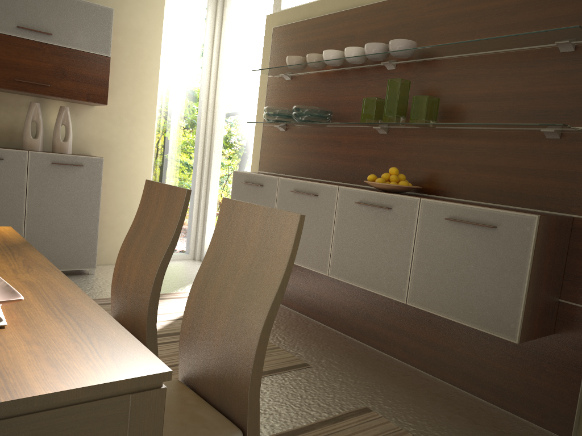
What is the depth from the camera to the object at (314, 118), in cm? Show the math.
Edges: (292, 116), (331, 120)
True size across the line of sight: about 27.8 cm
Size in pixels = sqrt((331 - 292)^2 + (120 - 116)^2) = 39 px
Focal length: about 500 px
Distance = focal length * true size / size in pixels = 500 * 27.8 / 39 = 356.4 cm
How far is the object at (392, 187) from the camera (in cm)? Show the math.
Edges: (364, 182), (421, 188)
True size across the line of sight: about 33.9 cm
Size in pixels = sqrt((421 - 364)^2 + (188 - 182)^2) = 57 px
Distance = focal length * true size / size in pixels = 500 * 33.9 / 57 = 297.4 cm
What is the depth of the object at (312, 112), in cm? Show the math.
Edges: (292, 109), (332, 112)
True size across the line of sight: about 28.4 cm
Size in pixels = sqrt((332 - 292)^2 + (112 - 109)^2) = 40 px
Distance = focal length * true size / size in pixels = 500 * 28.4 / 40 = 355.0 cm
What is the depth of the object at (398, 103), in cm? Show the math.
Edges: (399, 78), (393, 122)
True size across the line of sight: about 26.4 cm
Size in pixels = sqrt((399 - 393)^2 + (122 - 78)^2) = 44 px
Distance = focal length * true size / size in pixels = 500 * 26.4 / 44 = 300.0 cm
